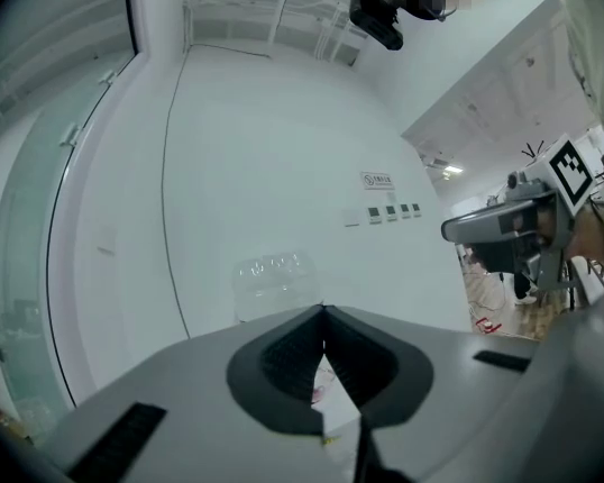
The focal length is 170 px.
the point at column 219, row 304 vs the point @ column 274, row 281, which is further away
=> the point at column 219, row 304
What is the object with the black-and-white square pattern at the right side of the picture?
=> It is a gray gripper device with a square marker attached to it.
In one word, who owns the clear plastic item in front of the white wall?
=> Unknown
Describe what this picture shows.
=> A wide-angle view from a gripper with black fingers shows a white wall with a sign and a row of switches, a glass panel on the left, and another gripper device on the right.
